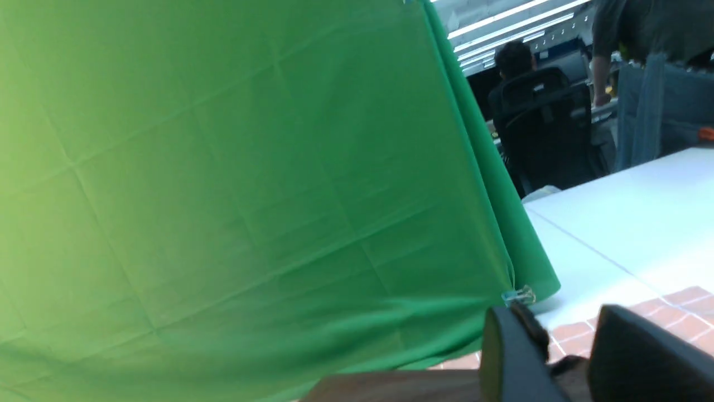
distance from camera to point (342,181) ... 693 mm
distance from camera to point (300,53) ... 668 mm
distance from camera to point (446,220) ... 691 mm
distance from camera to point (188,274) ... 737 mm
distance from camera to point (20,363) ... 796 mm
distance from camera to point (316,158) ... 691 mm
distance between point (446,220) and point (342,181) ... 153 mm
